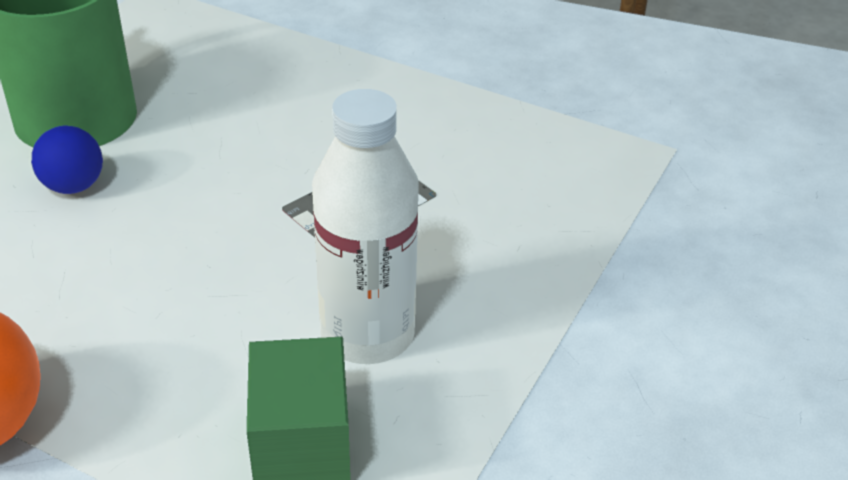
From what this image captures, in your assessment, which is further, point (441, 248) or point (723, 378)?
point (441, 248)

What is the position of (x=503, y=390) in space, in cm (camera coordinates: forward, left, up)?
(56.8, -4.2, -8.0)

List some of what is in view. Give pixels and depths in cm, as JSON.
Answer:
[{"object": "ball", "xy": [66, 159], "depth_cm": 65.3}]

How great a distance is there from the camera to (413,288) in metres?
0.567

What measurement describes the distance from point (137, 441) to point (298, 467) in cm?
9.0

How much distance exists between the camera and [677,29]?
85.9 cm

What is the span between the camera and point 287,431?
48.7 centimetres

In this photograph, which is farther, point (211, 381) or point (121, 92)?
point (121, 92)

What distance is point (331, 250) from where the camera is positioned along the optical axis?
533 mm

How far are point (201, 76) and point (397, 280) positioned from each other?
31.8cm

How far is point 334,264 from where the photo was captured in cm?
53.8

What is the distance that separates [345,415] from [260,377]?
0.047m

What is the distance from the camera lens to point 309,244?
65.2cm

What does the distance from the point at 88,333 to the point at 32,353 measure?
0.232 feet

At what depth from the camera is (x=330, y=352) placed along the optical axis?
52.0 centimetres

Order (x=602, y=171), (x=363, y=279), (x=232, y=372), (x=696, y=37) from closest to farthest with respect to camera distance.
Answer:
(x=363, y=279)
(x=232, y=372)
(x=602, y=171)
(x=696, y=37)

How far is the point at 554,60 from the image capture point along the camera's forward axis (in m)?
0.819

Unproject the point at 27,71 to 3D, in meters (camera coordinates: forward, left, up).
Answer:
(0.675, 0.249, 0.106)
